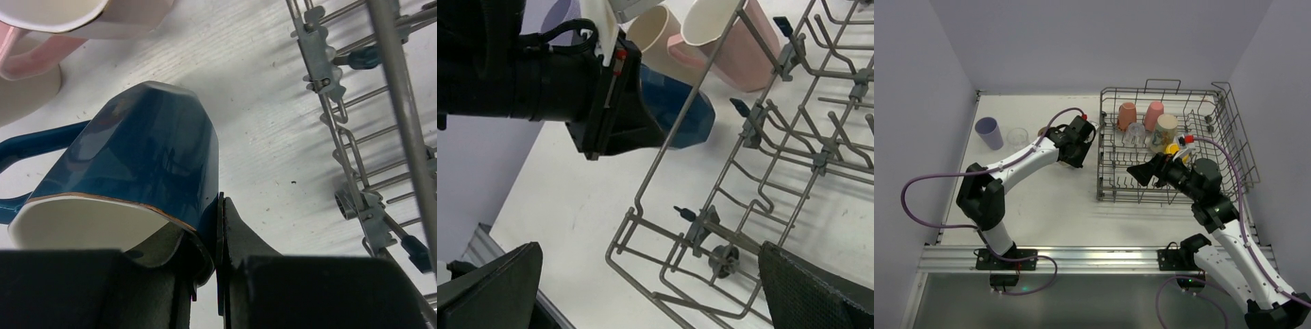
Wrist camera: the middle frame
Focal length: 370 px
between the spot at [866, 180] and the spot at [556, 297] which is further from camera The spot at [556, 297]
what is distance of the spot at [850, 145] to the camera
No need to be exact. 33 cm
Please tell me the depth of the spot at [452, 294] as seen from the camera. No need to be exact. 9 cm
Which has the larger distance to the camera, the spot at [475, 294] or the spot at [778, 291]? The spot at [778, 291]
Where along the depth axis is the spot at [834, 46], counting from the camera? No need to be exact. 40 cm
